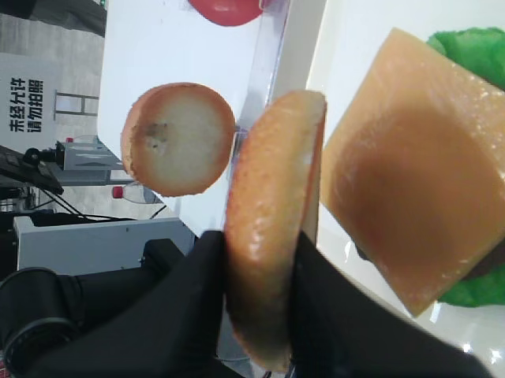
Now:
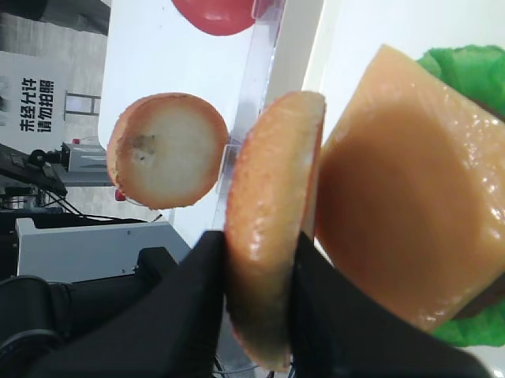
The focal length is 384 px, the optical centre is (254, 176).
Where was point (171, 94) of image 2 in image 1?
[182, 84]
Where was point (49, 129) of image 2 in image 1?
[39, 129]
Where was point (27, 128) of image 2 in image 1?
[16, 129]
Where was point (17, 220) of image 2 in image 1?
[15, 218]
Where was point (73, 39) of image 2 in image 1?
[60, 39]
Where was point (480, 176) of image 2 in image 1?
[488, 144]
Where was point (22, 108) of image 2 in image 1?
[11, 108]
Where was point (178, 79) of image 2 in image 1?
[181, 72]
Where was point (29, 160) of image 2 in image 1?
[24, 159]
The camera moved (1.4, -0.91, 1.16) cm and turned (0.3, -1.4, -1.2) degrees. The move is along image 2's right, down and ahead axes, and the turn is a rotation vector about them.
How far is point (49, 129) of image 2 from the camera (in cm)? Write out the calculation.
Same point in image 1: (39, 129)
Lens distortion: small
With the camera's turn undone = (39, 129) rotated by (-0.3, 1.4, 1.2) degrees = (52, 127)
Parallax in x = 52 - 49 = 3 px, too small to triangulate
Depth by eye ~ 240.8 cm
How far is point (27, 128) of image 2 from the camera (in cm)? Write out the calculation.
Same point in image 1: (16, 129)
Lens distortion: small
With the camera's turn undone = (16, 129) rotated by (-0.3, 1.4, 1.2) degrees = (30, 127)
Parallax in x = 30 - 27 = 3 px, too small to triangulate
Depth by eye ~ 234.2 cm
